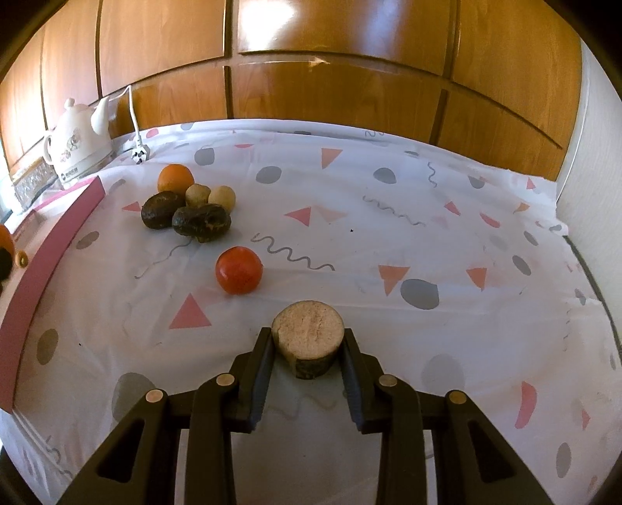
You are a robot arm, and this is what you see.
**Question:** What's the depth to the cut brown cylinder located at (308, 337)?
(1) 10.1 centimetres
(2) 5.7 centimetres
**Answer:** (1) 10.1 centimetres

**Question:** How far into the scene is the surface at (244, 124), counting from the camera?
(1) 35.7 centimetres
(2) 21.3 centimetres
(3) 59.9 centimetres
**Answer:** (1) 35.7 centimetres

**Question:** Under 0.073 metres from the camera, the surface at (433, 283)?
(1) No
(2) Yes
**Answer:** (1) No

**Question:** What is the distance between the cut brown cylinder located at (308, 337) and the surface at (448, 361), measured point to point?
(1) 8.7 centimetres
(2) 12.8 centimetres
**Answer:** (1) 8.7 centimetres

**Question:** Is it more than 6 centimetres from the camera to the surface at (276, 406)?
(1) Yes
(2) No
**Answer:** (1) Yes

